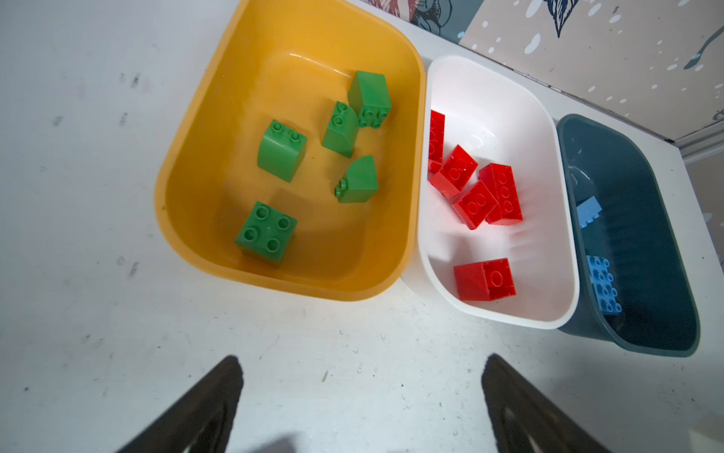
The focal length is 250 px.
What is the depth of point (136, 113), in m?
0.213
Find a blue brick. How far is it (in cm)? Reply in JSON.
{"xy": [602, 279], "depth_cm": 29.7}
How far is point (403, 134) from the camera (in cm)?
24.1
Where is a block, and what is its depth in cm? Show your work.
Position in the image: (283, 148)
Edge pixels: (270, 172), (292, 129)
Size in the image = √((292 − 270)² + (172 − 129)²) = 48 px
Actual size ≈ 4.2 cm
Depth = focal length × actual size / size in the image = 250 × 4.2 / 48 = 21.9 cm
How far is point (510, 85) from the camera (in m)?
0.286
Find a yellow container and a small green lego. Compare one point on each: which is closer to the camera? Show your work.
Yellow container: at (295, 48), depth ≈ 26.6 cm
Small green lego: at (267, 230), depth ≈ 17.9 cm
Depths: 17.9 < 26.6
Answer: small green lego
